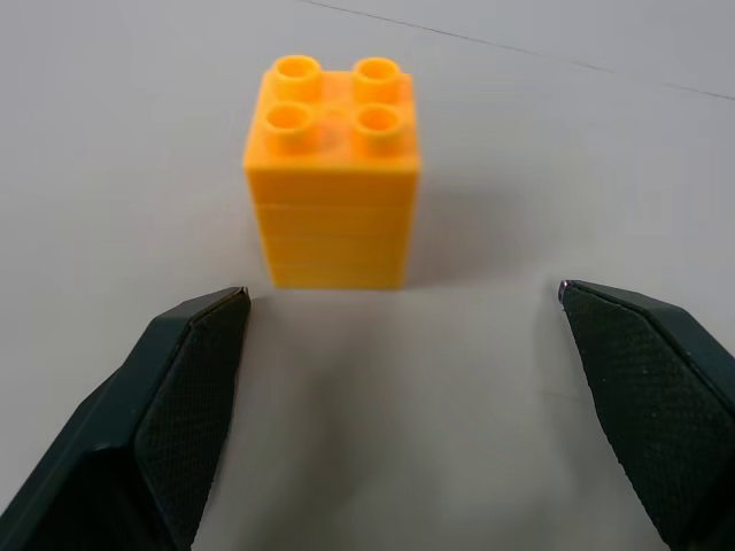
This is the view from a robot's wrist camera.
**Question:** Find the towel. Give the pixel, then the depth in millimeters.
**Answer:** Not in view.

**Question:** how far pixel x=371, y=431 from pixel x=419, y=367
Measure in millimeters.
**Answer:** 17

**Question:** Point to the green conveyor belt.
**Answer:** No green conveyor belt in this image.

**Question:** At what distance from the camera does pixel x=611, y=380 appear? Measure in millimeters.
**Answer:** 79

